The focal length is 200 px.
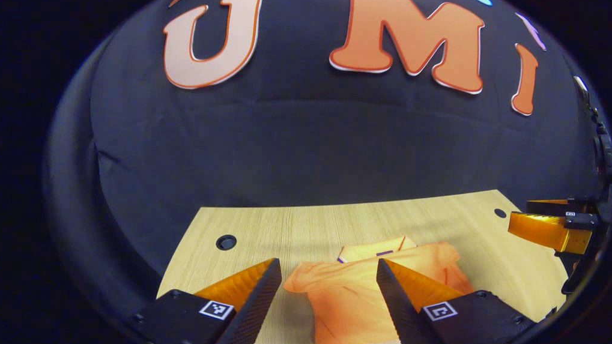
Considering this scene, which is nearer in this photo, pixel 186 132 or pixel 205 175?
pixel 186 132

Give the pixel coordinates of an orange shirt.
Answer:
[365, 293]

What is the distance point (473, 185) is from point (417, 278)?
659 mm

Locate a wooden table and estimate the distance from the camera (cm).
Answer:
(281, 230), 47.5 cm

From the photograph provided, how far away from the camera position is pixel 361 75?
326 millimetres

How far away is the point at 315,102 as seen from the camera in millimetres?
363

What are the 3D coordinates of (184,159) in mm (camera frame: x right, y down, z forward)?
(-317, -40, 426)

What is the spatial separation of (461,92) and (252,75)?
477 mm

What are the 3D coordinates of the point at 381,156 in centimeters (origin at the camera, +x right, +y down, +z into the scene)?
(17.9, -4.5, 43.3)

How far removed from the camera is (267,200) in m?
0.521

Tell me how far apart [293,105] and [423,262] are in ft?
1.517

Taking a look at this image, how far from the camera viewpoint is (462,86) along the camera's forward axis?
0.991 ft

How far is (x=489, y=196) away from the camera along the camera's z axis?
475 mm

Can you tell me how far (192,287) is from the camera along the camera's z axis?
1.001 feet

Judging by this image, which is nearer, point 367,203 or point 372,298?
point 372,298

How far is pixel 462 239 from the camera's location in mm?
347

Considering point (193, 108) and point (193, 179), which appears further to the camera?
point (193, 179)

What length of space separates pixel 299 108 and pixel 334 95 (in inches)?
2.93

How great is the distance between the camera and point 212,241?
1.474 ft
